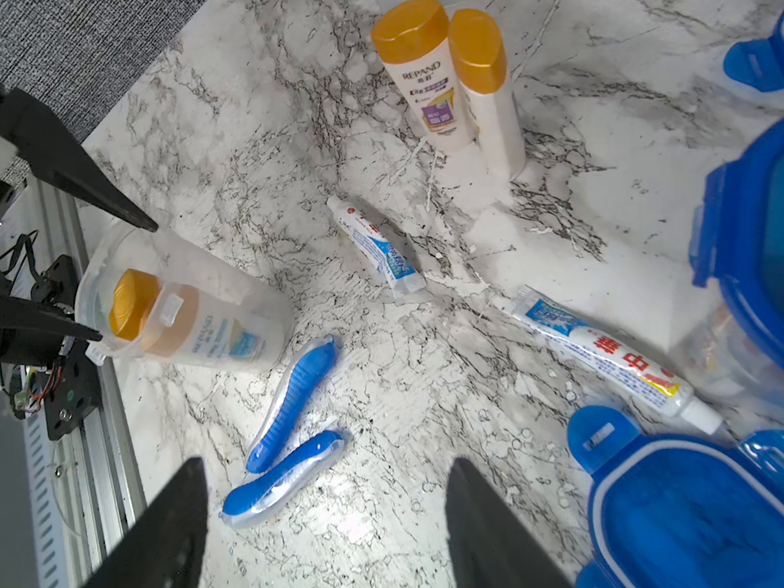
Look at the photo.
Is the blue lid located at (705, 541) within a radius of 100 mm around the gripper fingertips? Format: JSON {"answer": false}
